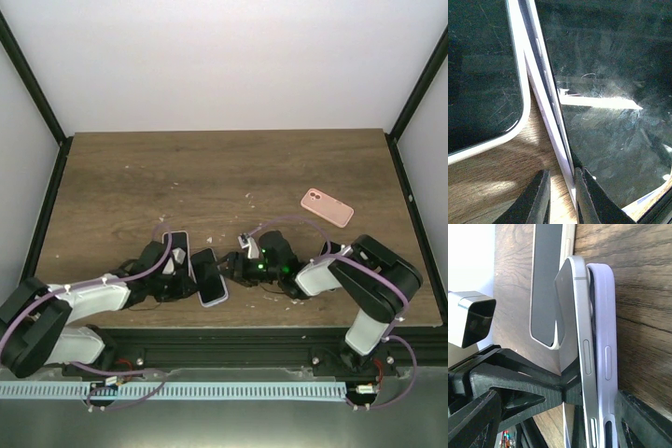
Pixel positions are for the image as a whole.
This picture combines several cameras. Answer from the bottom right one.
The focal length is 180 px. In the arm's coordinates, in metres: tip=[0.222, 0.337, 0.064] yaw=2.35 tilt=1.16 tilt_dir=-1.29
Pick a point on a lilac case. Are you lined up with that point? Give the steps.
Lilac case: pixel (606, 345)
Going straight down, the gripper lands at: (625, 390)
Gap right in the picture ≈ 0.012 m, after correcting for the viewing angle (in raw pixels, the point is left of the landing spot)
Gap up in the picture ≈ 0.029 m
Picture right, in the arm's axes = (cos(yaw), sin(yaw)) = (cos(2.35), sin(2.35)) = (-0.703, 0.711)
Picture up, in the arm's axes = (-sin(yaw), cos(yaw)) = (-0.711, -0.703)
Move = gap right × picture right + gap up × picture up = 0.012 × (-0.703, 0.711) + 0.029 × (-0.711, -0.703) = (-0.029, -0.012) m
New position = tip + move = (0.222, 0.337) + (-0.029, -0.012) = (0.193, 0.325) m
Length of the move = √((-0.029)² + (-0.012)²) = 0.031 m
Lined up (within 0.02 m)? 0.031 ≥ 0.02, so no
